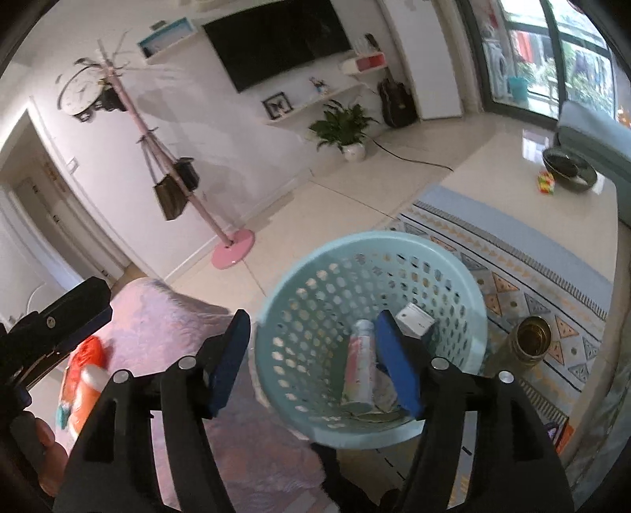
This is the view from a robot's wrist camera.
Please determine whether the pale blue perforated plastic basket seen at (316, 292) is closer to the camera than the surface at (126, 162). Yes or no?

Yes.

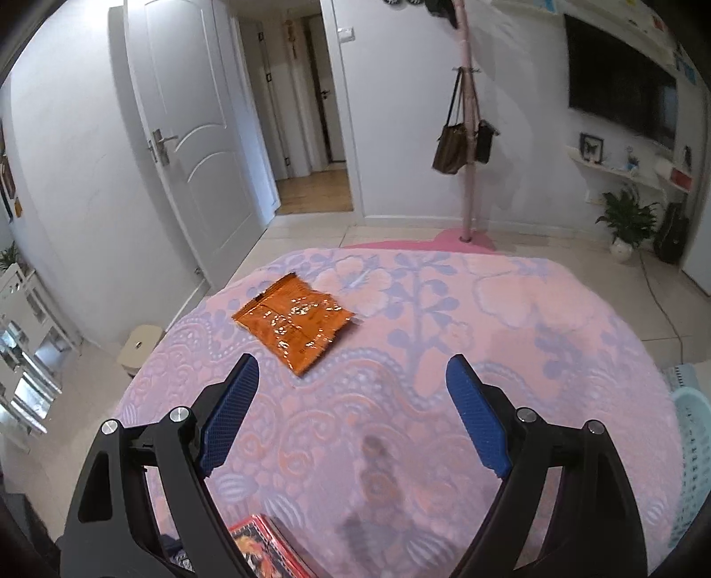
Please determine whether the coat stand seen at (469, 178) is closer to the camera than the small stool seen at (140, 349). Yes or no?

No.

